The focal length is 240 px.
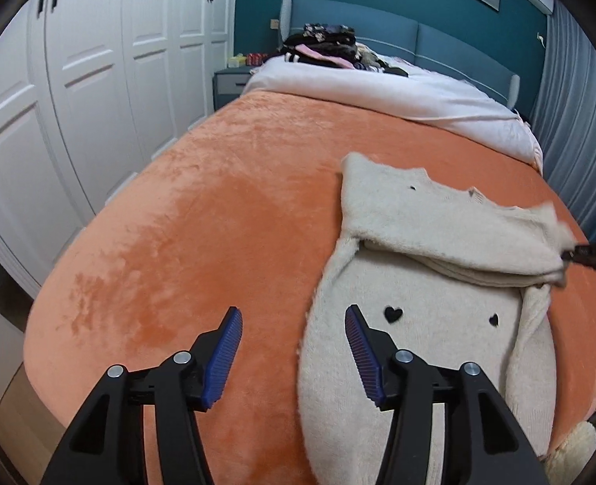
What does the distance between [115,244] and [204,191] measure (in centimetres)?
14.8

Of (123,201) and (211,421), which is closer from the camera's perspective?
(211,421)

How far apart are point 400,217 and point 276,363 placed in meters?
0.238

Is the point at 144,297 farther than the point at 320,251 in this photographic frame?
No

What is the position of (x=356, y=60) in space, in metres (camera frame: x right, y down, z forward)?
(0.287, -0.871, 0.891)

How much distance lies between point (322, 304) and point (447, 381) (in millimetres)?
159

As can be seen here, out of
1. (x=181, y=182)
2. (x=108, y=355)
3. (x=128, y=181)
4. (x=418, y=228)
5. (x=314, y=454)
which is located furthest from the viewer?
(x=128, y=181)

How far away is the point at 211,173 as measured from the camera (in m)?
0.361

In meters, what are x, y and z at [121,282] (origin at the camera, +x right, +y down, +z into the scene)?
(-0.189, 0.042, 0.206)

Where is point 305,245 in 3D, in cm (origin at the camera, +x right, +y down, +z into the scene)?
(0.9, 0.3, 27.9)

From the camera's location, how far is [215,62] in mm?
1338

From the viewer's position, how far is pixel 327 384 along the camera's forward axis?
164 millimetres

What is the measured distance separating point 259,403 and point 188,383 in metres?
0.121

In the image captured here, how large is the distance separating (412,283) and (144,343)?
0.281 metres

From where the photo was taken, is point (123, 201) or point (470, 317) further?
point (123, 201)

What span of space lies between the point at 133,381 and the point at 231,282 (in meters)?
0.171

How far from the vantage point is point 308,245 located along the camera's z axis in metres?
0.280

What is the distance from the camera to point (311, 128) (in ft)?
1.793

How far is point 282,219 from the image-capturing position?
1.000 feet

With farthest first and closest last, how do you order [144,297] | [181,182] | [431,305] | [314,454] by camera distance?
[181,182] > [431,305] > [144,297] > [314,454]

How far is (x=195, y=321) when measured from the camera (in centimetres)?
19.5

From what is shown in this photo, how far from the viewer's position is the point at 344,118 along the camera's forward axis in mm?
654

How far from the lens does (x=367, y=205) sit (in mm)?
307
